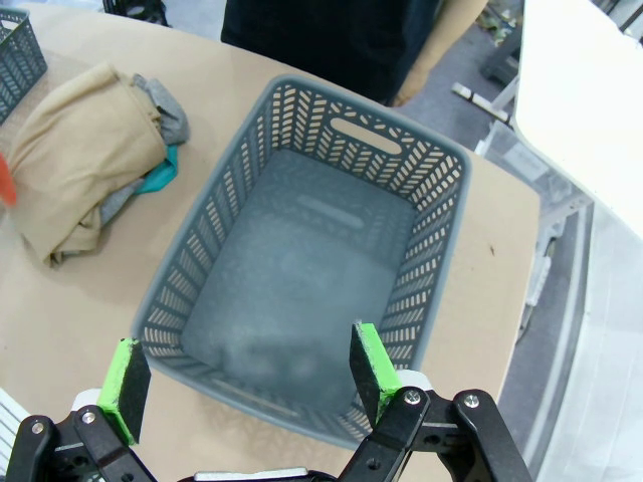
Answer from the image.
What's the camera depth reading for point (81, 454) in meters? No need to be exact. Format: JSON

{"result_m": 0.07}

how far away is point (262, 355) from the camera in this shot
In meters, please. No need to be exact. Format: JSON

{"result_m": 0.37}

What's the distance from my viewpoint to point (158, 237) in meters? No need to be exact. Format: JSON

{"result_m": 0.39}

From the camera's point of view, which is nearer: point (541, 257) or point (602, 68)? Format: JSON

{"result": "point (602, 68)"}

